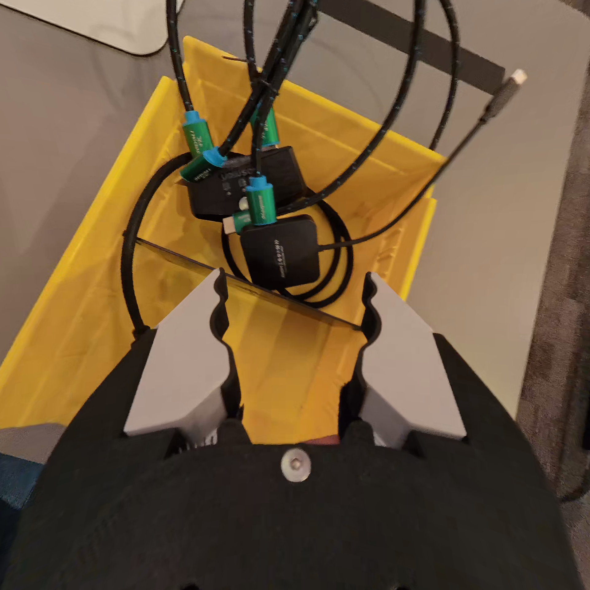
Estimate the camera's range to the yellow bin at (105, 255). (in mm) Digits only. 173
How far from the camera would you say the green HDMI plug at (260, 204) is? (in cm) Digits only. 17.8
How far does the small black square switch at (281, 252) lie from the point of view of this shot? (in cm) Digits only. 20.2
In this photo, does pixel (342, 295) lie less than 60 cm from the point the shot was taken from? yes
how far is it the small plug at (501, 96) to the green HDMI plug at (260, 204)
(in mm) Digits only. 180
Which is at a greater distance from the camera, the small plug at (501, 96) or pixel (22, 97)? pixel (22, 97)
